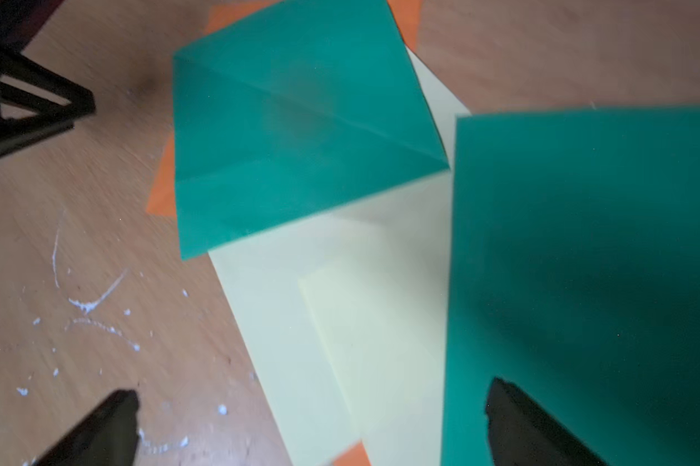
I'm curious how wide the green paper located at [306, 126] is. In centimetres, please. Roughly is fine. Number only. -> 19
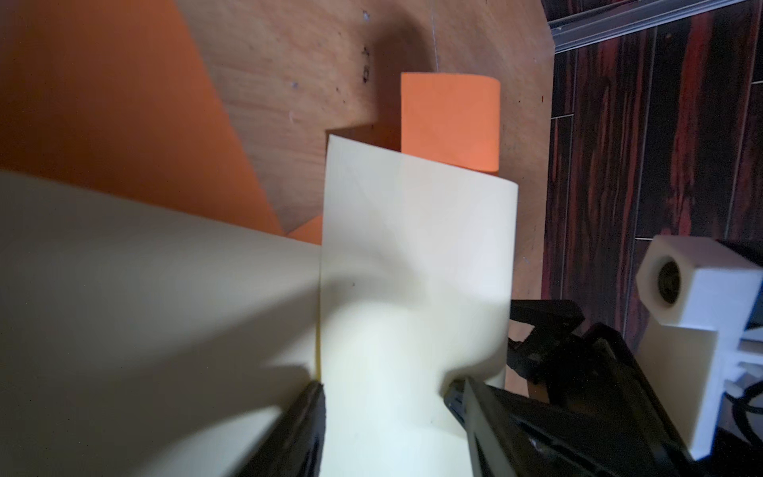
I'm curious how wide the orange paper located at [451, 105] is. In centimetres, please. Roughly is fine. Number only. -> 4
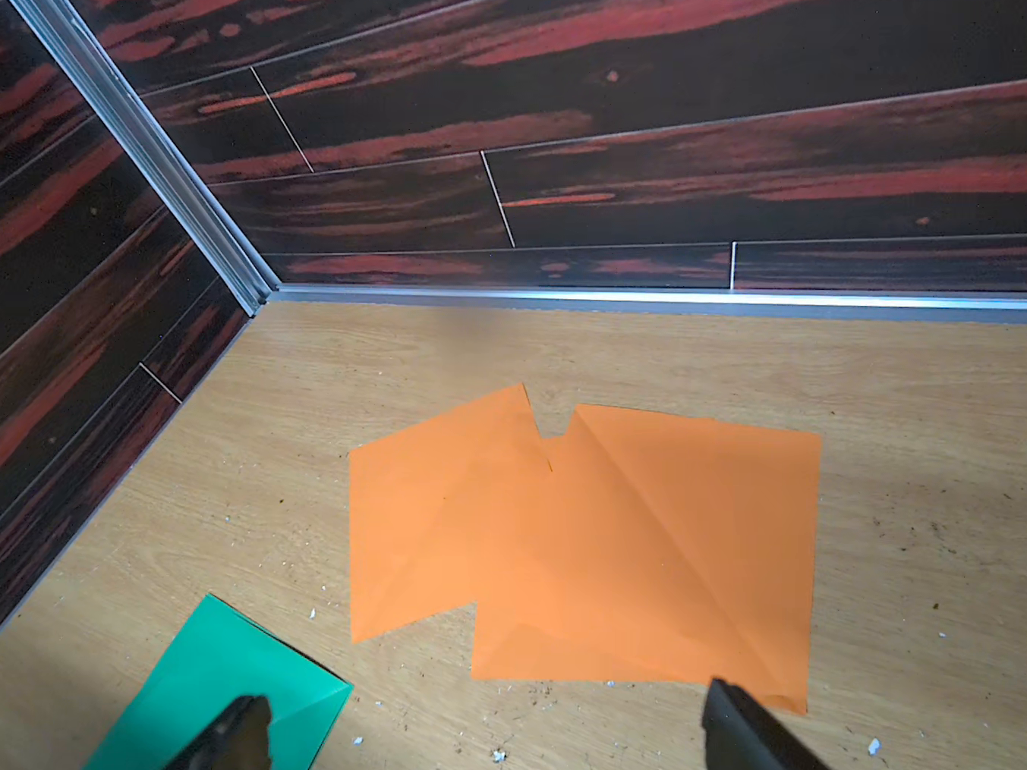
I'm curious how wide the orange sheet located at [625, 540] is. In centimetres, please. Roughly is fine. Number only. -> 21
